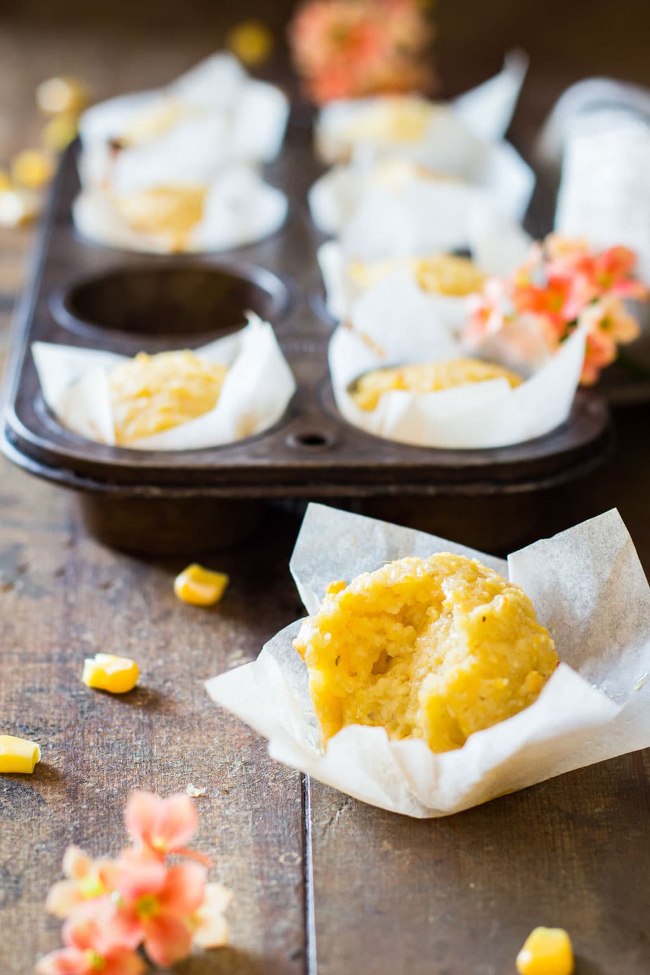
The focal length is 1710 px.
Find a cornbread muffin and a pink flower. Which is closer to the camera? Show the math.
Cornbread muffin: pixel (424, 651), depth ≈ 36.2 cm
Pink flower: pixel (159, 907), depth ≈ 31.8 cm
Compare the depths: 31.8 < 36.2
Closer to the camera: pink flower
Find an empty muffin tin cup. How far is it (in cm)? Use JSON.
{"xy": [169, 301], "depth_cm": 56.4}
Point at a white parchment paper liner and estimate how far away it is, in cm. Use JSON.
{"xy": [218, 426], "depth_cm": 44.1}
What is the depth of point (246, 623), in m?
0.42
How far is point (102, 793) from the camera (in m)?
0.36
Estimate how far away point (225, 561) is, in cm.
45.0
